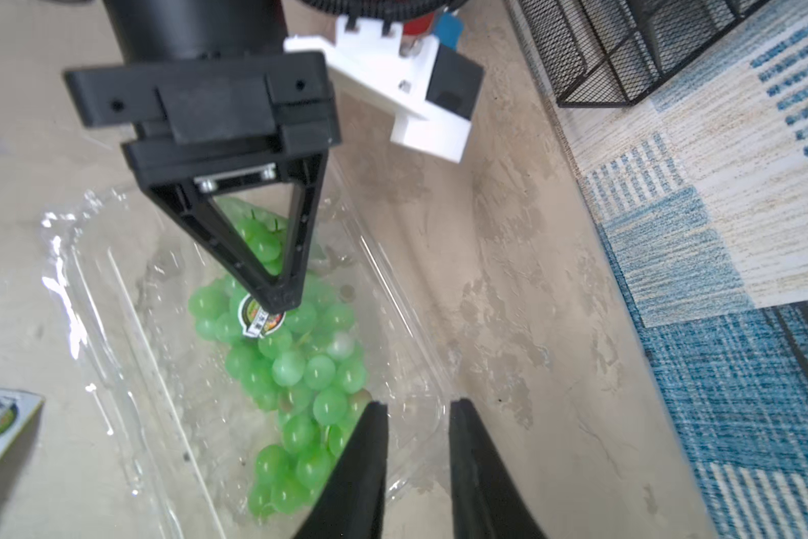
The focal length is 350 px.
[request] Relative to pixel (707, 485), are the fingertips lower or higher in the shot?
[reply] Higher.
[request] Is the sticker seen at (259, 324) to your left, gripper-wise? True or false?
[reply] True.
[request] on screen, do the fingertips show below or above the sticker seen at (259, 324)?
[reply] Below.
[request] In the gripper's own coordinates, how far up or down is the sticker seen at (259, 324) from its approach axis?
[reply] Down by 2.1 in.
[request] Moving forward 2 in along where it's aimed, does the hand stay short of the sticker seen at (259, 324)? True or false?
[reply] True.
